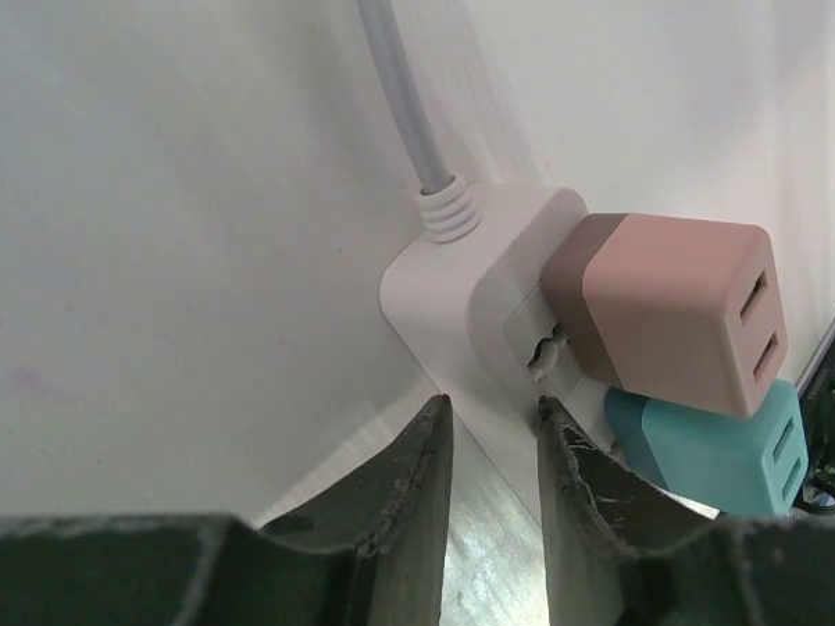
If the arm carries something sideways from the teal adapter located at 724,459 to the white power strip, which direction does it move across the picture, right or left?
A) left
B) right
A)
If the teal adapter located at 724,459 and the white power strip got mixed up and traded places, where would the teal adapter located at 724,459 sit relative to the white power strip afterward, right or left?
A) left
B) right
A)
